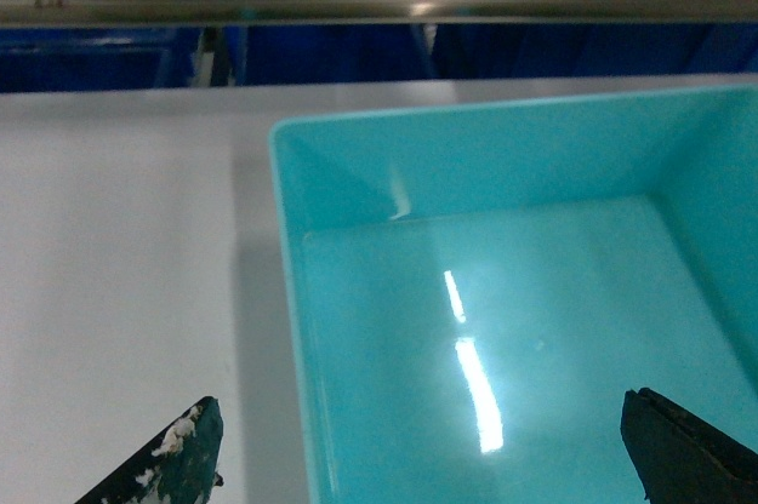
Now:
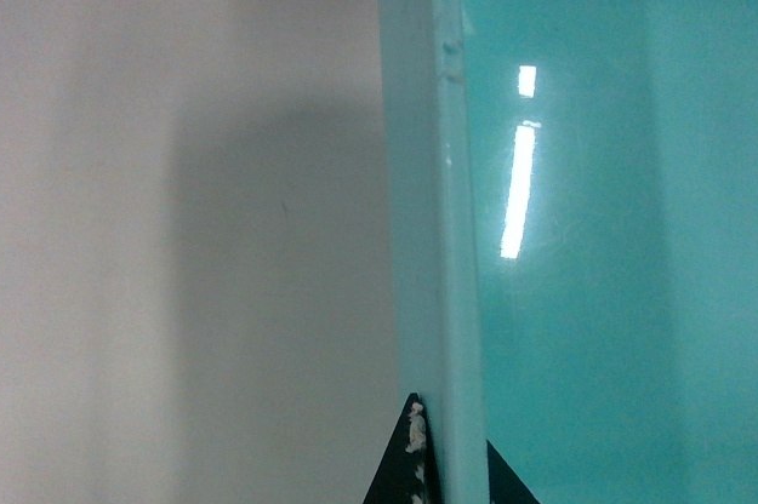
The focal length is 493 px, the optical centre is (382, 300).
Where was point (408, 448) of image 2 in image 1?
on the gripper
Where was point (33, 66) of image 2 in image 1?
[21, 304]
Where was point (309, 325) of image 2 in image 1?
[259, 452]
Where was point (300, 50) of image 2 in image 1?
[219, 249]
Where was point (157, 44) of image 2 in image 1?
[112, 268]
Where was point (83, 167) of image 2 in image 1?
[65, 370]
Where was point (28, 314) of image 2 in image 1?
[32, 496]
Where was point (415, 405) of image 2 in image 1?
on the gripper
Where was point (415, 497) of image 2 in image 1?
on the gripper
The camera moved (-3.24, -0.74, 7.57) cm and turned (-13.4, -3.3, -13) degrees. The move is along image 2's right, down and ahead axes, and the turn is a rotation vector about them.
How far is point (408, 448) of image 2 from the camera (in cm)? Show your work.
Same point in image 1: it moves with the camera, so can't triangulate
Estimated depth ≈ 7.7 cm
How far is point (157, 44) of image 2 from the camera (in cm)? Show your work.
Same point in image 1: (112, 268)
Lens distortion: small
Corrected for the turn = (112, 268) rotated by (13.4, 3.3, 13) degrees = (161, 92)
Disparity in y = 92 - 44 = 48 px
Pixels from centre = 92 - 300 = -208 px
Depth = (focal length * move down - pixels from centre * move ahead) / disparity = (493 * (-0.74) - (-208) * 7.57) / 48 = (-364.82 - (-1574.56)) / 48 = 1209.74 / 48 = 25.2 cm
